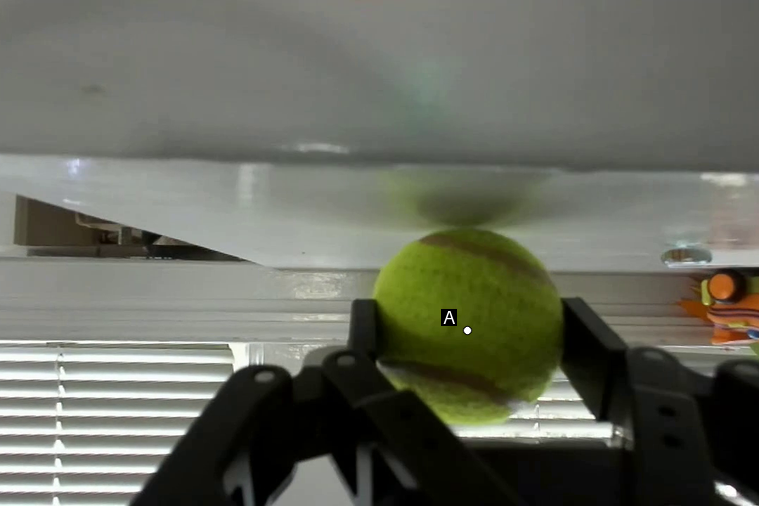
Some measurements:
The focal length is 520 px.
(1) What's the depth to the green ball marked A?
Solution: 0.136 meters
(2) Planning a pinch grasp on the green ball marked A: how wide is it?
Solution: 0.051 meters
